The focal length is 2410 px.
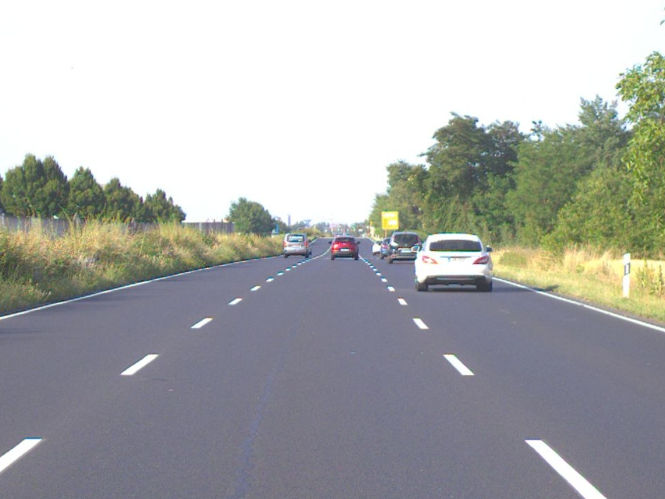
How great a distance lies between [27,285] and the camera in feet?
156

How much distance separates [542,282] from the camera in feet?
211

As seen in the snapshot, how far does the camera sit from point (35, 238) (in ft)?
168

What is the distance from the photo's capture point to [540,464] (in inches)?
603
